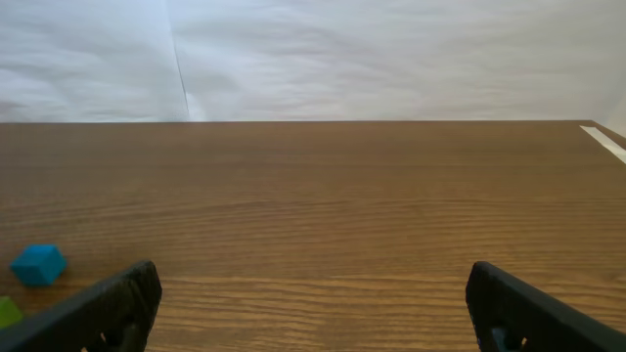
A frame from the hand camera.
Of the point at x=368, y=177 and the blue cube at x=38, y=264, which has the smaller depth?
The blue cube at x=38, y=264.
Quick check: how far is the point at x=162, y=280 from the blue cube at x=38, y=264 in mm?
111 mm.
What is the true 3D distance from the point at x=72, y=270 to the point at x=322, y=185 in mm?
298 mm.
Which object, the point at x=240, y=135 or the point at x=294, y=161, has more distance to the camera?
The point at x=240, y=135.
